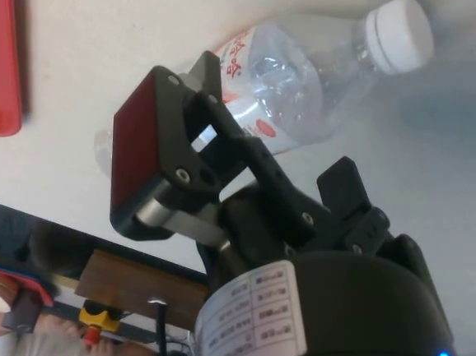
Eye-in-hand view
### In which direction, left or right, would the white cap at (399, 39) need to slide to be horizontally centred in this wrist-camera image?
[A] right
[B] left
B

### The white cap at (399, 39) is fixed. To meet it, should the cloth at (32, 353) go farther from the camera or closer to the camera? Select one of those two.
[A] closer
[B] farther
A

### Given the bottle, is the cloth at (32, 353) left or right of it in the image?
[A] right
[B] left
B

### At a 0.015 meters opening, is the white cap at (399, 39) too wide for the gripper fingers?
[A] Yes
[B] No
A

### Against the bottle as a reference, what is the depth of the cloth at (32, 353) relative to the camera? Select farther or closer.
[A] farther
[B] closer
A

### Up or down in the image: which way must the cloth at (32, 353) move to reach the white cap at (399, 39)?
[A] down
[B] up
B

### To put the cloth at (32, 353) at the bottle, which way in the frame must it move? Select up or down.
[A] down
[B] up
B

